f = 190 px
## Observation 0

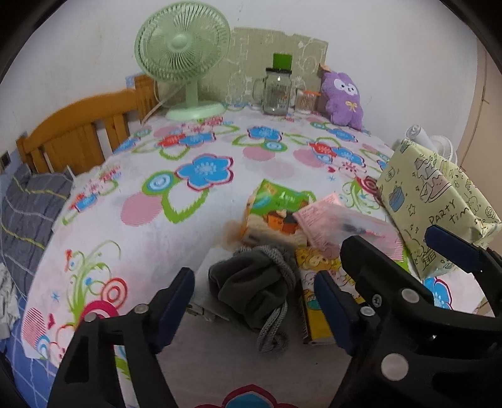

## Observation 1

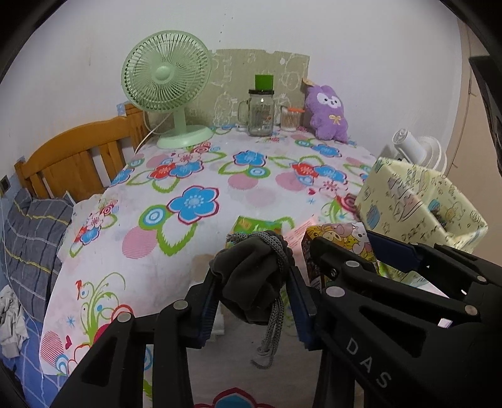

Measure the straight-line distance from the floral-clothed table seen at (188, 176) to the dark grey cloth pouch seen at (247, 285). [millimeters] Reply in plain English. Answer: The distance separating the floral-clothed table seen at (188, 176) and the dark grey cloth pouch seen at (247, 285) is roughly 311 millimetres.
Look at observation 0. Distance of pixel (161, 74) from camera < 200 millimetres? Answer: no
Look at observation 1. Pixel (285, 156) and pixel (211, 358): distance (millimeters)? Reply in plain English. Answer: The segment joining pixel (285, 156) and pixel (211, 358) has a length of 408 millimetres.
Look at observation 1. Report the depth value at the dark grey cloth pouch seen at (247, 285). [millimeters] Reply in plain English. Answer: The photo places the dark grey cloth pouch seen at (247, 285) at a depth of 90 millimetres.
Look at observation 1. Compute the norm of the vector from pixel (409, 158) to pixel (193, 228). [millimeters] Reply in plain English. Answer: The Euclidean distance from pixel (409, 158) to pixel (193, 228) measures 856 millimetres.
